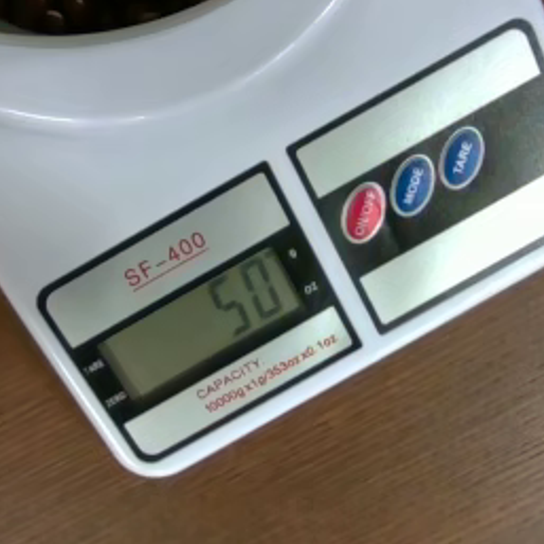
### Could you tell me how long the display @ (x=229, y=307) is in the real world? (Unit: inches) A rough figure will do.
2 inches

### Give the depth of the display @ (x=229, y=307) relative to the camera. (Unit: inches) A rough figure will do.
7 inches

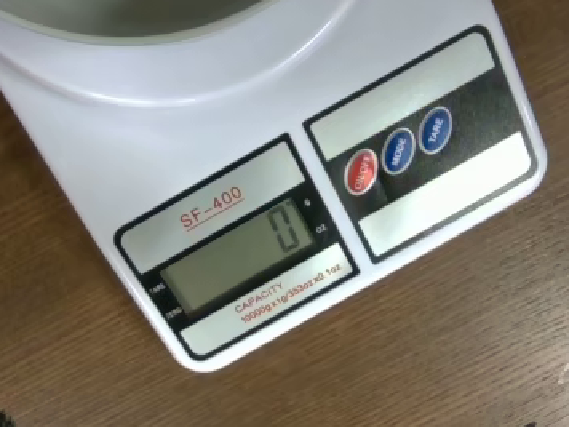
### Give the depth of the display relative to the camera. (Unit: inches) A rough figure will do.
7 inches

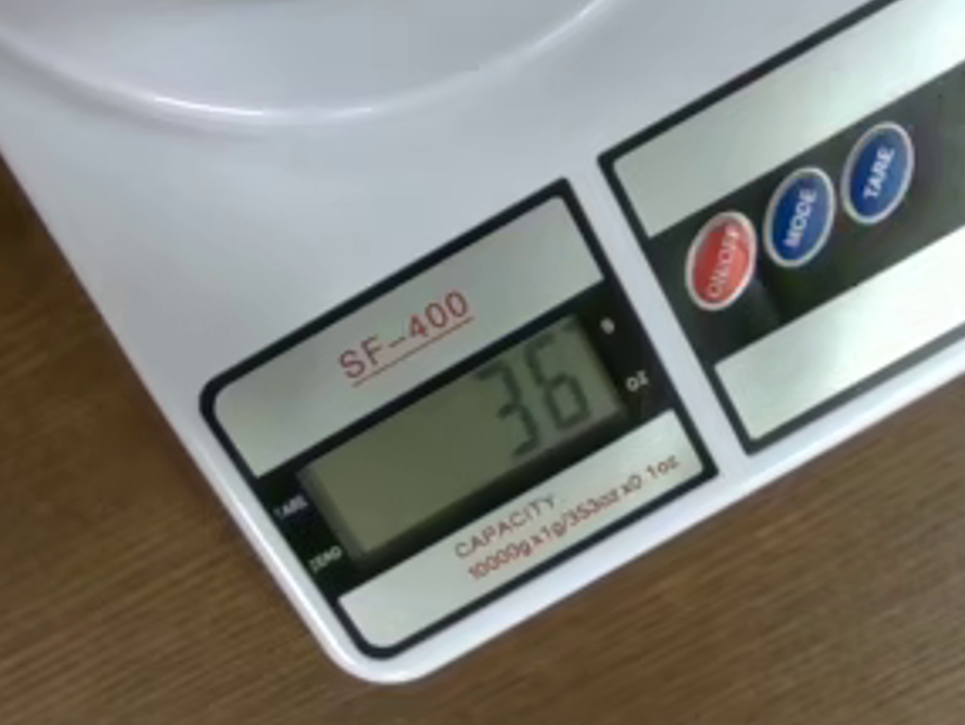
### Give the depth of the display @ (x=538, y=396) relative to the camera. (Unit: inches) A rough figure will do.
7 inches

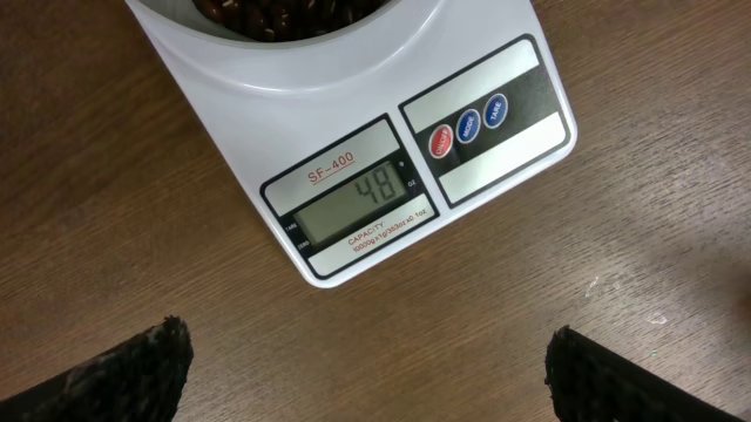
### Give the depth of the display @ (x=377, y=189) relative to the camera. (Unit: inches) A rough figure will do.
7 inches

